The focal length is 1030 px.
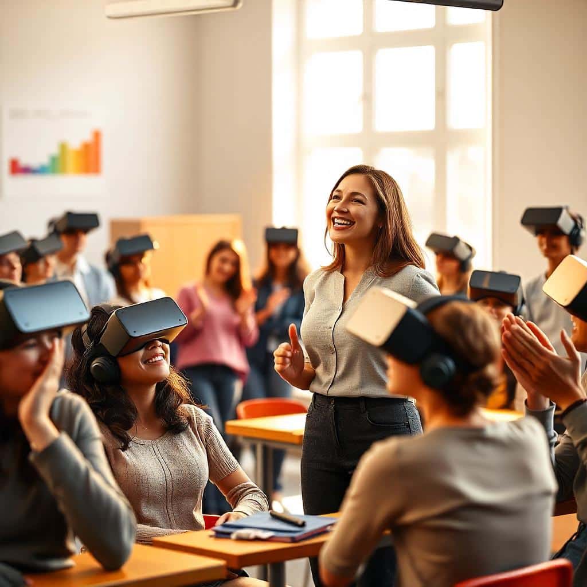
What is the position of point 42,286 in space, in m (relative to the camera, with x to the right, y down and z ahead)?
(-0.53, -0.02, 2.15)

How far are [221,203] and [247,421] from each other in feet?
14.5

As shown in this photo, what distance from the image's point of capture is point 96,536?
2.11 meters

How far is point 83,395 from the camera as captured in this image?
2.96 metres

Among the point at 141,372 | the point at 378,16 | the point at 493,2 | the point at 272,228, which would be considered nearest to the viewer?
the point at 141,372

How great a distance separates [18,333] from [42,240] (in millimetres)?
3985

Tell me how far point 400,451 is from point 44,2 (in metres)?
6.94

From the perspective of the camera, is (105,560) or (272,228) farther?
(272,228)

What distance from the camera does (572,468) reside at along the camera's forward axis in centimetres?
283

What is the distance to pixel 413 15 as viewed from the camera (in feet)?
26.1

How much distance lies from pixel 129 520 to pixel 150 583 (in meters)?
0.14

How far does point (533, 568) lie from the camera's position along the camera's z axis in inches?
79.7

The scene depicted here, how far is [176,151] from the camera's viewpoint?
29.6ft

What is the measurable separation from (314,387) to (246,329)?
3.56 metres

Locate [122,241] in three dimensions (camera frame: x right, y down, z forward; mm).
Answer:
(-1009, -307, 6074)

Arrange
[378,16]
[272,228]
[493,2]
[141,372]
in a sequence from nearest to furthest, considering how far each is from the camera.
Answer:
1. [141,372]
2. [493,2]
3. [272,228]
4. [378,16]

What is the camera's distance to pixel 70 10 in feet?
27.0

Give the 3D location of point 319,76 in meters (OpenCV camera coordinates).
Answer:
(0.22, -1.81, 8.59)

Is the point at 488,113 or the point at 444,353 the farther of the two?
the point at 488,113

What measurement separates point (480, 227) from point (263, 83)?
2.23 m

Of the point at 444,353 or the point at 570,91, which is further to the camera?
the point at 570,91

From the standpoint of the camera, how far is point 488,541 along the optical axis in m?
2.03

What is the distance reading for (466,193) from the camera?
25.7 feet
